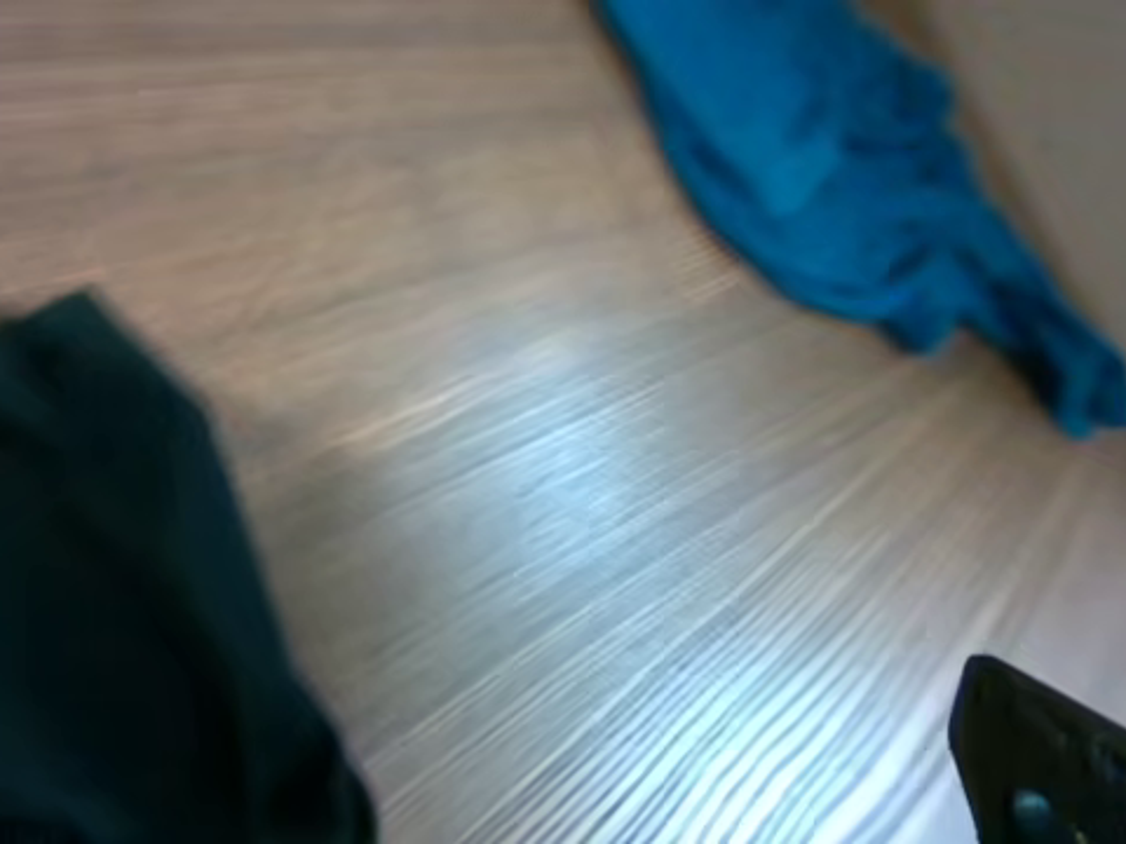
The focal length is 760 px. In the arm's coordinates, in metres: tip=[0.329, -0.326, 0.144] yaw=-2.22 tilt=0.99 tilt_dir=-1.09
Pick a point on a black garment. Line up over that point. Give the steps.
Black garment: at (38, 526)
Where the gripper would land: (291, 717)
Error right in the image ≈ -0.070 m
Error up in the image ≈ 0.045 m
Image right, in the arm's axes = (cos(yaw), sin(yaw)) = (cos(-2.22), sin(-2.22)) = (-0.605, -0.797)
Image up, in the arm's axes = (-sin(yaw), cos(yaw)) = (0.797, -0.605)
Move = error right · image right + error up · image up = -0.070 · (-0.605, -0.797) + 0.045 · (0.797, -0.605) = (0.078, 0.029) m
Goal = tip + move = (0.329, -0.326) + (0.078, 0.029) = (0.407, -0.297) m
Length of the move = √(0.078² + 0.029²) = 0.083 m
Lined up already (within 0.02 m)? 0.083 ≥ 0.02, so no
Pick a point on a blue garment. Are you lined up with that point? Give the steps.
Blue garment: at (815, 155)
Where the gripper would land: (291, 717)
Error right in the image ≈ 0.232 m
Error up in the image ≈ 0.301 m
Image right, in the arm's axes = (cos(yaw), sin(yaw)) = (cos(-2.22), sin(-2.22)) = (-0.605, -0.797)
Image up, in the arm's axes = (-sin(yaw), cos(yaw)) = (0.797, -0.605)
Move = error right · image right + error up · image up = 0.232 · (-0.605, -0.797) + 0.301 · (0.797, -0.605) = (0.100, -0.367) m
Goal = tip + move = (0.329, -0.326) + (0.100, -0.367) = (0.429, -0.693) m
Length of the move = √(0.100² + (-0.367)²) = 0.380 m
Lined up (within 0.02 m)? 0.380 ≥ 0.02, so no
